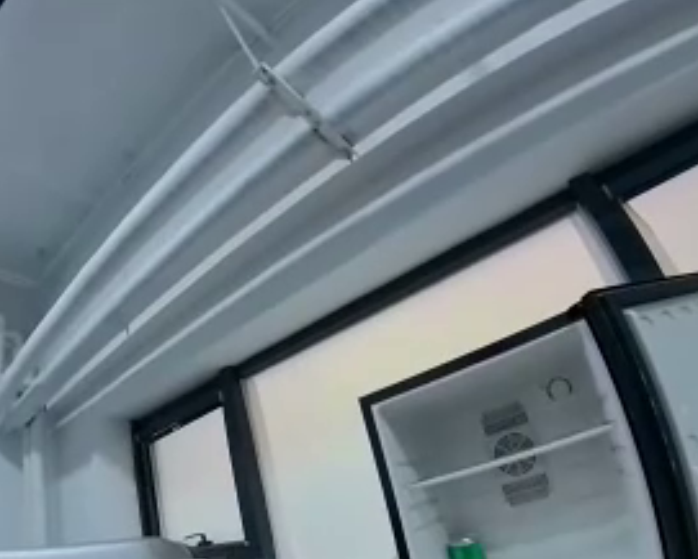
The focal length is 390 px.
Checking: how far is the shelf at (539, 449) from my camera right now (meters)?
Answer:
0.62
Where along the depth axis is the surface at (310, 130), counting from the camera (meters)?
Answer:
1.13
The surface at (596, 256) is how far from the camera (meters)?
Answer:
1.27
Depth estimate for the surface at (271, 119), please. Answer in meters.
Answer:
1.04
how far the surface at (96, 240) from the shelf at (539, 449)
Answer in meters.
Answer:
2.61
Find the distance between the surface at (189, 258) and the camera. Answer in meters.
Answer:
1.37
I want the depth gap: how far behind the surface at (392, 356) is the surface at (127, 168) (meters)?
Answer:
0.78
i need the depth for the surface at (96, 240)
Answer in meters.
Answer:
2.23
